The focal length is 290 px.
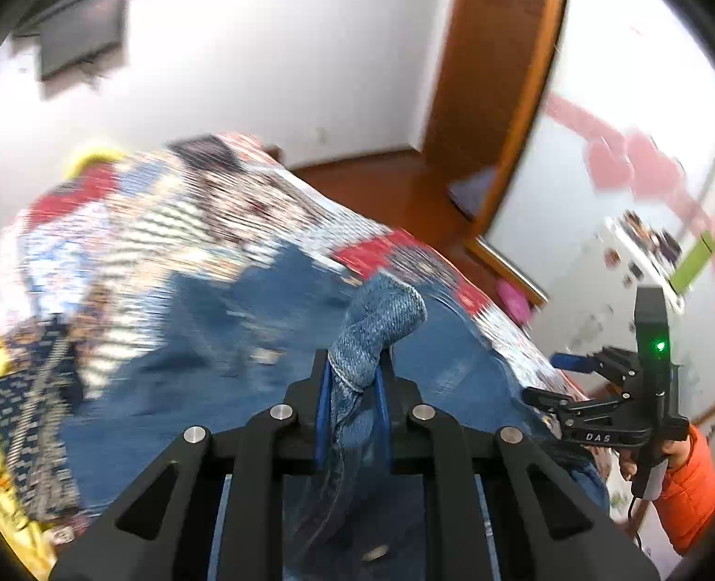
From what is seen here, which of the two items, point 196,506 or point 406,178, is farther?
point 406,178

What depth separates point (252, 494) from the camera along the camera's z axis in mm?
45

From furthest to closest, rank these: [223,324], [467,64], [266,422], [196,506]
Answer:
1. [467,64]
2. [223,324]
3. [266,422]
4. [196,506]

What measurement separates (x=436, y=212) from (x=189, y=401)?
5.227ft

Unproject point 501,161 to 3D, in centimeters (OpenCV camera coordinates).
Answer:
(58.0, -51.6, 96.3)

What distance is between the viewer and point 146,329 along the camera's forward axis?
0.241m

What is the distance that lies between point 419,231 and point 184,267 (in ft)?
4.136

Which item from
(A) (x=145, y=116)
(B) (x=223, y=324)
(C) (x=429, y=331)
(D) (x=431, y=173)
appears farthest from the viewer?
(D) (x=431, y=173)

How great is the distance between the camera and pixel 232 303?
267 millimetres

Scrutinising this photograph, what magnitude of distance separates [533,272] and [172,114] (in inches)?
69.40

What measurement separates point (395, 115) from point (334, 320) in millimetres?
1936

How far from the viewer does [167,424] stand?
191mm

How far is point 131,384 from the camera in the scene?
191 mm

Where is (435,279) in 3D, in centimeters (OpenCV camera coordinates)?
(10.8, -1.6, 38.7)

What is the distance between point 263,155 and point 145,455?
0.691m

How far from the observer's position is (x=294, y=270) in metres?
0.316

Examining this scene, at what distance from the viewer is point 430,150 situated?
1.916 metres

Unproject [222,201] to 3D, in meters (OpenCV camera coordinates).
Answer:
(-0.237, -0.155, 0.447)

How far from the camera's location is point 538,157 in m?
0.856

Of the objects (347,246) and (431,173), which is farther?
(431,173)

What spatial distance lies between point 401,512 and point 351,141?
6.259ft

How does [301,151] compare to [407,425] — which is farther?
[301,151]

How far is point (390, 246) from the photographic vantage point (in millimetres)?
431
